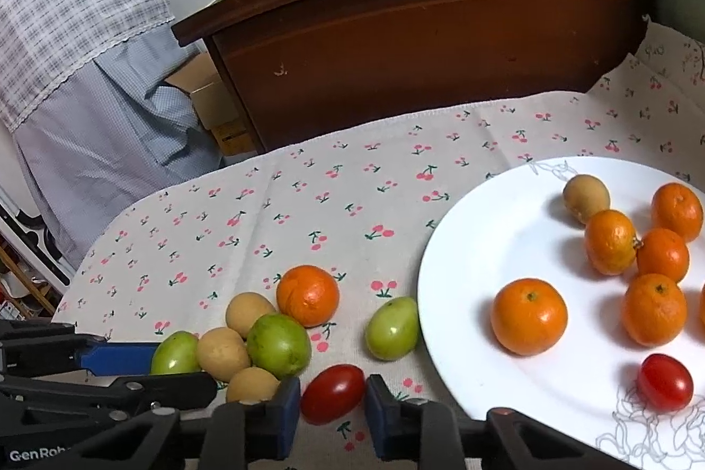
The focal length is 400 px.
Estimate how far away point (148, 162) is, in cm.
55.2
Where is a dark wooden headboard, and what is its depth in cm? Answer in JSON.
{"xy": [425, 22], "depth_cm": 29.1}
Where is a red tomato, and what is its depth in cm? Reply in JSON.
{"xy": [337, 388], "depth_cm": 15.7}
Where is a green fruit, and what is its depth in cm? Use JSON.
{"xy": [278, 340], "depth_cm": 17.9}
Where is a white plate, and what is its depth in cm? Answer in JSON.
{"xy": [508, 230], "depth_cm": 20.3}
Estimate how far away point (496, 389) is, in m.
0.143
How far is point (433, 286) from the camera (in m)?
0.185
